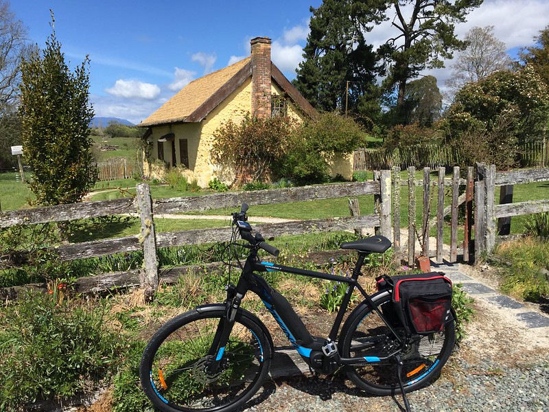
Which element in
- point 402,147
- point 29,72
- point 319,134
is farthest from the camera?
point 402,147

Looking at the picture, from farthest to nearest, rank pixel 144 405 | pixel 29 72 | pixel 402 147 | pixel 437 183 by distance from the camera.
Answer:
pixel 402 147 > pixel 29 72 > pixel 437 183 > pixel 144 405

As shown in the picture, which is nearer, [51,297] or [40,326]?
[40,326]

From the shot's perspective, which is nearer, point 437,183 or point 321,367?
point 321,367

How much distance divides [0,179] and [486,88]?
31743 mm

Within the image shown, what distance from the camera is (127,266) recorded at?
4824mm

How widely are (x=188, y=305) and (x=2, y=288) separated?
6.17 ft

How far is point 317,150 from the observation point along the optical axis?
57.3 ft

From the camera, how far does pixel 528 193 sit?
12.4m

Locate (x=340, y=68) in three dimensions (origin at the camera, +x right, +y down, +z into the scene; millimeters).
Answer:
(6232, -13083, 38094)

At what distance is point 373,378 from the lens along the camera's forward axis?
3.26 m

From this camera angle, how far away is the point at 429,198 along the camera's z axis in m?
5.61

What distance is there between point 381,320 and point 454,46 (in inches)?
1303

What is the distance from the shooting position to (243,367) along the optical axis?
307 cm

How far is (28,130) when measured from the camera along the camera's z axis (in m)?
8.31

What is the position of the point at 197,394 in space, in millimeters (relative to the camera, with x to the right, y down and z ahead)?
(-578, 1410, 2998)

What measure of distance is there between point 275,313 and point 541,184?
49.8 feet

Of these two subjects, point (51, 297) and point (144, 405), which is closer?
point (144, 405)

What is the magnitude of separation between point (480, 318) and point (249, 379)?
106 inches

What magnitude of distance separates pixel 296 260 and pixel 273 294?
214 cm

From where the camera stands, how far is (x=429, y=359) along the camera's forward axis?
130 inches

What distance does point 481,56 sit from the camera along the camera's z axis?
120 feet

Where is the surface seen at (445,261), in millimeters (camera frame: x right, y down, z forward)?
(2680, 868, 6297)
